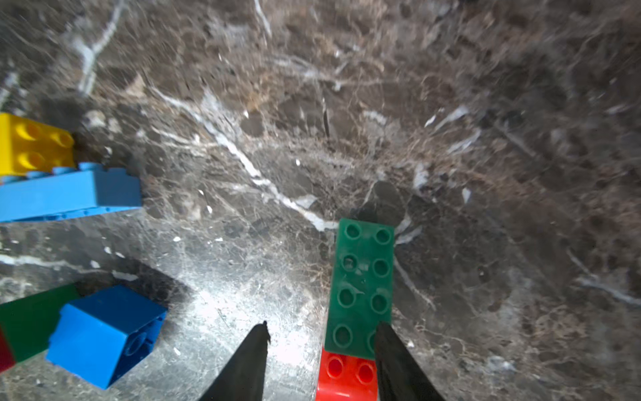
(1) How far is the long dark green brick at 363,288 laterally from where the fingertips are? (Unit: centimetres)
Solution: I'd say 2.2 centimetres right.
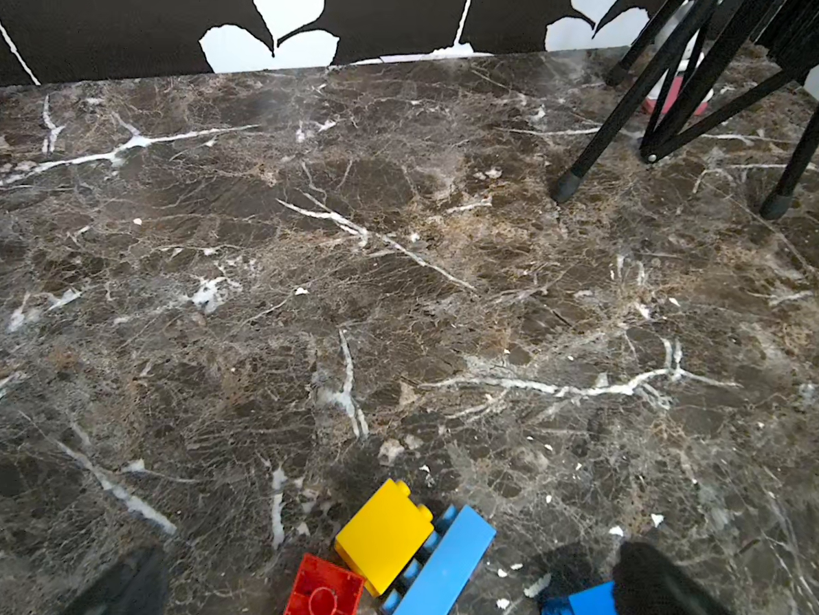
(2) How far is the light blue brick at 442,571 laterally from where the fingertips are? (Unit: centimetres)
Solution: I'd say 2.8 centimetres right.
